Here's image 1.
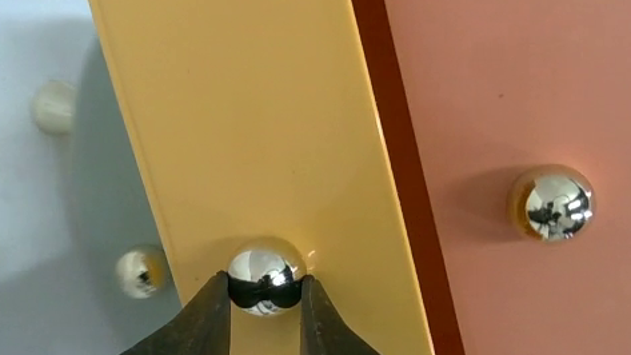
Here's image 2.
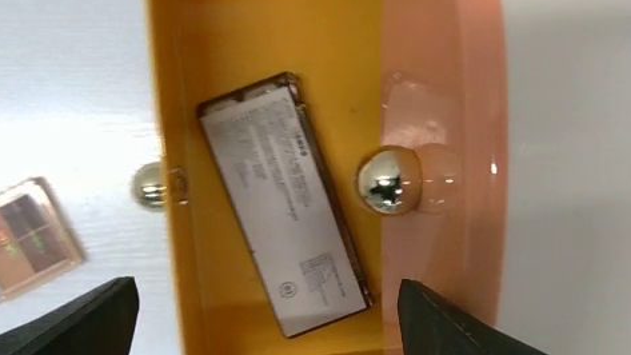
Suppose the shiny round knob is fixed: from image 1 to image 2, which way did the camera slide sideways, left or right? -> left
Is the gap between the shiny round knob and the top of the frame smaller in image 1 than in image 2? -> no
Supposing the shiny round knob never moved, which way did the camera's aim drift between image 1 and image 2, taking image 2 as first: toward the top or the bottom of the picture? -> the top
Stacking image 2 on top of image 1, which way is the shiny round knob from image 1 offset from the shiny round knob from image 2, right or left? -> left
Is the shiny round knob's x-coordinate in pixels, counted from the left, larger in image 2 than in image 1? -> yes
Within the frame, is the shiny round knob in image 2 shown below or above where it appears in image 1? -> above
